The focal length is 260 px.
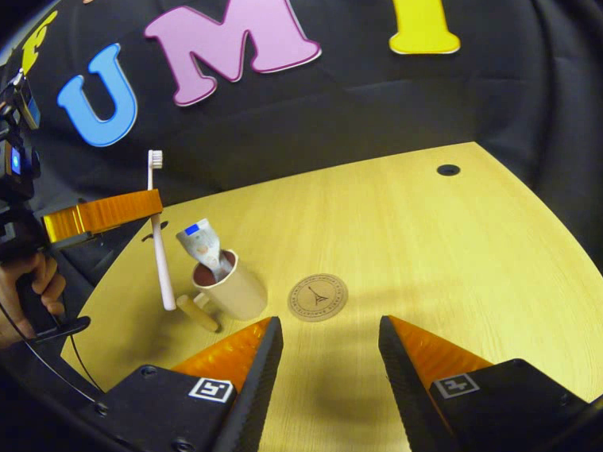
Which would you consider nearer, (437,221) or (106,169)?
(437,221)

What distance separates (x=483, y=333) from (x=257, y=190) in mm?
677

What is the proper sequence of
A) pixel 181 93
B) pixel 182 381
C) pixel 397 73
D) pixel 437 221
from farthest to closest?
pixel 181 93 → pixel 397 73 → pixel 437 221 → pixel 182 381

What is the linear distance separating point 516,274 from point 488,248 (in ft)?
0.228

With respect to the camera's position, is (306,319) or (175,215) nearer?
(306,319)

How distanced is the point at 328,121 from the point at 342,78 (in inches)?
5.08

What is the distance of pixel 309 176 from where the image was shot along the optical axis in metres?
0.699

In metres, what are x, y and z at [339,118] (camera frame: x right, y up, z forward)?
(0.089, 0.295, 0.563)

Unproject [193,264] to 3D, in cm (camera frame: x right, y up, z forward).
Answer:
(-24.6, -10.2, 53.8)

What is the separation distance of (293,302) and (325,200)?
0.289 meters

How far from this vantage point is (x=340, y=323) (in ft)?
1.031

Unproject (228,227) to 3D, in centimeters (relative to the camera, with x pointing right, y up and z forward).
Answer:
(-18.4, -0.6, 62.3)

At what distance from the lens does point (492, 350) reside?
195 mm

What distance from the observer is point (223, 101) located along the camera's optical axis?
0.530 m

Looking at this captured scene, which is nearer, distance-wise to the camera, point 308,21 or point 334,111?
point 308,21

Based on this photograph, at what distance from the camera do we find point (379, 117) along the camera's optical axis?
21.62 inches

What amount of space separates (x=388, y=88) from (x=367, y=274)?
467mm

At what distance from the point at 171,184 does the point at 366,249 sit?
68.3cm

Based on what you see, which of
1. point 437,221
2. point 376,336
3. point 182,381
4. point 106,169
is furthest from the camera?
point 106,169

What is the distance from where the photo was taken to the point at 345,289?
1.181ft

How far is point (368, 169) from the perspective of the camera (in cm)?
62.0

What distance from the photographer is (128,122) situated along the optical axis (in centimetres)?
55.6

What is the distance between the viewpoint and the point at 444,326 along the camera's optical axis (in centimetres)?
25.2
